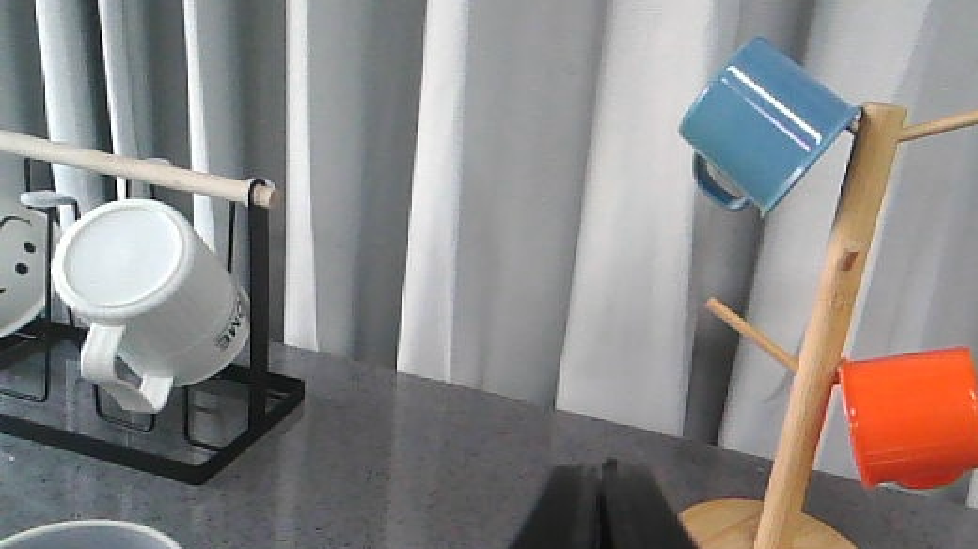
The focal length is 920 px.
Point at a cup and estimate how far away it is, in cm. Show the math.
Location: (164, 307)
Endpoints: (78, 222), (198, 379)
Size in pixels = sqrt((198 - 78)^2 + (379 - 222)^2) = 198 px
Real size ≈ 11.3 cm
Distance = focal length * real size / size in pixels = 920 * 11.3 / 198 = 52.5 cm
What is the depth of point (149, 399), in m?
0.556
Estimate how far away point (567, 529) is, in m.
0.094
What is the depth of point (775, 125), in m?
0.471
